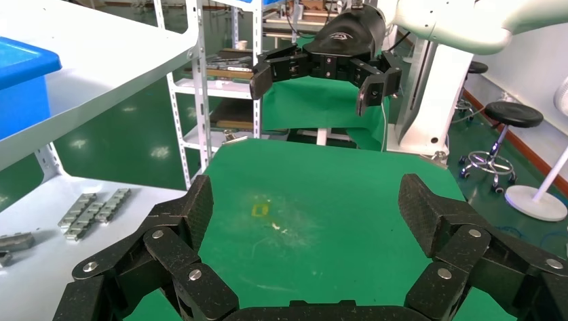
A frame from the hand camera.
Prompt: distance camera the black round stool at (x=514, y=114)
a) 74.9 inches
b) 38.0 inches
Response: a

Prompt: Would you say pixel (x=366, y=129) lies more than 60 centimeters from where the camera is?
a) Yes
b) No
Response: a

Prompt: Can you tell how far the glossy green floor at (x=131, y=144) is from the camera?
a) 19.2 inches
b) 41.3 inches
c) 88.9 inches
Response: c

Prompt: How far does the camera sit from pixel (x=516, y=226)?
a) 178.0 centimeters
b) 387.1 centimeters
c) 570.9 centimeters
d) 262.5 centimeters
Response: a

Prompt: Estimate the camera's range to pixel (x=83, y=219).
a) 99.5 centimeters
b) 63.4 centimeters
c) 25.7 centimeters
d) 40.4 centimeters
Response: b

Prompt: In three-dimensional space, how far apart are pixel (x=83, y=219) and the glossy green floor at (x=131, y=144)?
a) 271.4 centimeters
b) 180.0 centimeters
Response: b

